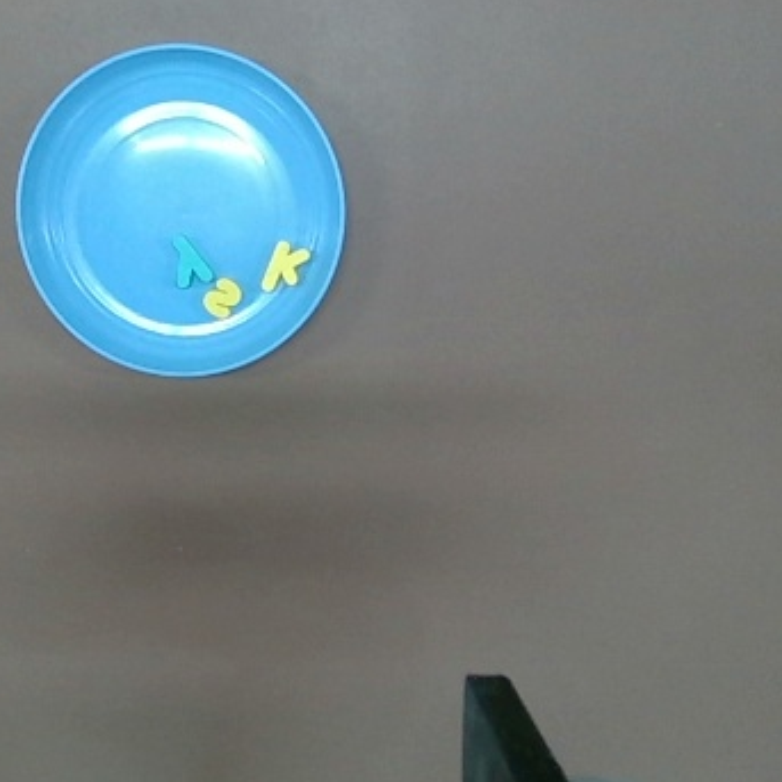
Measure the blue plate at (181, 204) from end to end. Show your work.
True size ≈ 19.8 cm
Endpoints: (180, 44), (180, 375)
Size in the image = 375 − 44 = 331 px
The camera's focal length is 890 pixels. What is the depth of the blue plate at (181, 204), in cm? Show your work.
Distance = focal length × true size / size in the image = 890 × 19.8 / 331 = 53.2 cm
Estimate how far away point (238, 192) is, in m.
0.547
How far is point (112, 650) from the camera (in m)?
0.606
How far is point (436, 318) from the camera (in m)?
0.564
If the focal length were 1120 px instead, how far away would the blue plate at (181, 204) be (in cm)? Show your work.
Distance = focal length × true size / size in the image = 1120 × 19.8 / 331 = 67.0 cm
